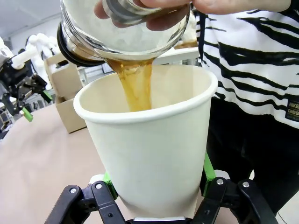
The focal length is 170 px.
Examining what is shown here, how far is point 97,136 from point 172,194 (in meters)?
0.052

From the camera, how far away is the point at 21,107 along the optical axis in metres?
0.362

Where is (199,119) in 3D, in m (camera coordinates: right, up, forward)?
(0.021, -0.002, 0.070)

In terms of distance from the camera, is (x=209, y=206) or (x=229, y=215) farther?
(x=229, y=215)

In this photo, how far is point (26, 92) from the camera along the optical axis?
0.374 meters

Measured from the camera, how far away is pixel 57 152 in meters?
0.376

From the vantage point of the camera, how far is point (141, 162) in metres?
0.072

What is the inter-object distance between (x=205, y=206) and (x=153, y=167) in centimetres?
3.4

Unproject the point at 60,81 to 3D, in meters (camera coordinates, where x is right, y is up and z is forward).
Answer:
(-0.279, 0.107, 0.472)

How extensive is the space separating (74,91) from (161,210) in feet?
1.655

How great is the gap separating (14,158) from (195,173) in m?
0.524

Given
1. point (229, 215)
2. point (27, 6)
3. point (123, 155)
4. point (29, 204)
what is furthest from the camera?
point (27, 6)

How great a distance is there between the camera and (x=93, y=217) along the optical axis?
21.0 centimetres

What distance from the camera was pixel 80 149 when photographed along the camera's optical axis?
37.7 cm

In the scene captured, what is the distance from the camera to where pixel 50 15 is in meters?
4.137

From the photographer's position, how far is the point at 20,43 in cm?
429.2

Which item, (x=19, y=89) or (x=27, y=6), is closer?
(x=19, y=89)
